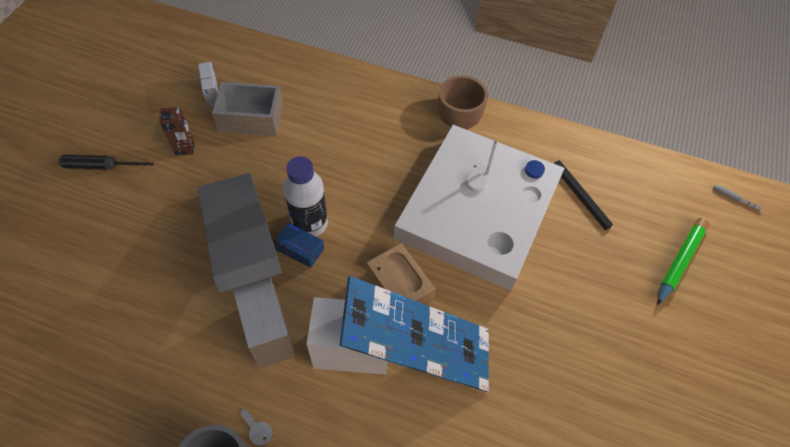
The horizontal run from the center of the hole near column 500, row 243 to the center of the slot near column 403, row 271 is 12.4 cm.
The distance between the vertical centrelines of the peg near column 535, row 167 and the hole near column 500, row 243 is 12.3 cm.
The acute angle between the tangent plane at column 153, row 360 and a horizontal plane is 0°.
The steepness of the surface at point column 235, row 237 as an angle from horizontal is 23°.
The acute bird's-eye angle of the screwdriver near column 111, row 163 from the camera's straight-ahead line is 89°.
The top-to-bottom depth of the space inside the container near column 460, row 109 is 3.6 cm.
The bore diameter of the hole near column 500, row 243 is 3.2 cm.
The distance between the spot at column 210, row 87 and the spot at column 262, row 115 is 9.6 cm.
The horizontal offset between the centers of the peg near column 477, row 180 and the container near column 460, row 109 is 15.2 cm.
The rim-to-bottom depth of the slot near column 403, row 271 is 0.6 cm.
